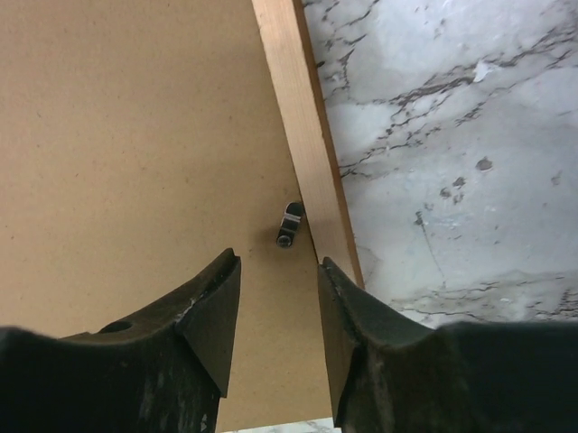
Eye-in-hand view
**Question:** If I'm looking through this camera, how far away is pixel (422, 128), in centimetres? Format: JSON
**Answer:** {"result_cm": 14.9}

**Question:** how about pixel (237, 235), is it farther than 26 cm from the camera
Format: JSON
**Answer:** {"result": false}

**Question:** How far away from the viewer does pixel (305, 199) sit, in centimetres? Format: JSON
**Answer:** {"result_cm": 15.2}

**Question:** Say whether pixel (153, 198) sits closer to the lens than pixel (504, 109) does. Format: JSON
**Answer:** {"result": false}

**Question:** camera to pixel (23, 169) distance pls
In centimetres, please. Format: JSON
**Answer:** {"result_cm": 16.6}

